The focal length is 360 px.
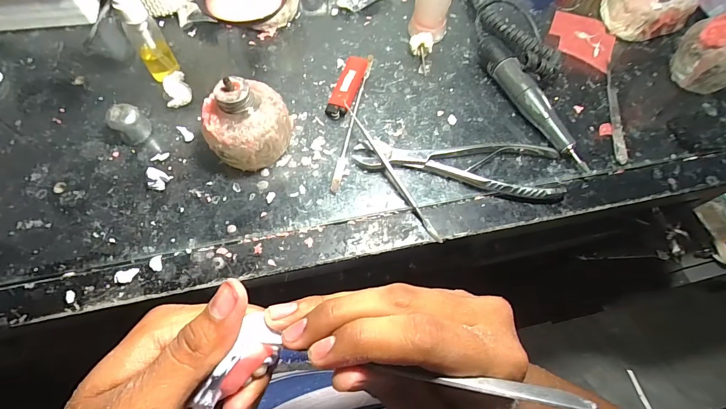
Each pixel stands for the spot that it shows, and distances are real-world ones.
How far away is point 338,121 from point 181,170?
15.7 cm

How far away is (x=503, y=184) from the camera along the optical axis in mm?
333

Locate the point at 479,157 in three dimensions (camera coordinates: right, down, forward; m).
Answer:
(0.114, -0.046, 0.355)

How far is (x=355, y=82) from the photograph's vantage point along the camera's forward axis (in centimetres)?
38.1

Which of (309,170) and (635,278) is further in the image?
(635,278)

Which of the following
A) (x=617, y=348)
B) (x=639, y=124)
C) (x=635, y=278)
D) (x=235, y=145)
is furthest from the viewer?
(x=617, y=348)

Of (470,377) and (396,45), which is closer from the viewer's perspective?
(470,377)

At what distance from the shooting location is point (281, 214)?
0.33 metres

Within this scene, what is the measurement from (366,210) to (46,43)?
403 millimetres

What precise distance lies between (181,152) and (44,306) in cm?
16.4

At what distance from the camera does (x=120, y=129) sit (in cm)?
33.2

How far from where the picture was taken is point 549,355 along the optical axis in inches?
40.53

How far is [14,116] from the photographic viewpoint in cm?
35.6

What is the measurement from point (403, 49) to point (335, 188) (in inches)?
7.61

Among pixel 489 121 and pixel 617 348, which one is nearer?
pixel 489 121

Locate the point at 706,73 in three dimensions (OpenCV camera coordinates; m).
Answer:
(0.354, -0.136, 0.373)

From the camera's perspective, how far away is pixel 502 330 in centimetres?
17.0

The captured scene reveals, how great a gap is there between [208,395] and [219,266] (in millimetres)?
157

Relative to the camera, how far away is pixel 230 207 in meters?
0.33

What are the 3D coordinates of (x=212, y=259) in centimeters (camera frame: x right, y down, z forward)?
(-12.8, 4.7, 30.9)

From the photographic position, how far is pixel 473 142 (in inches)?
14.35

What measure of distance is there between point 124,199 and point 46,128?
0.393ft

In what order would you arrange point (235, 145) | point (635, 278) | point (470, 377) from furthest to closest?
1. point (635, 278)
2. point (235, 145)
3. point (470, 377)
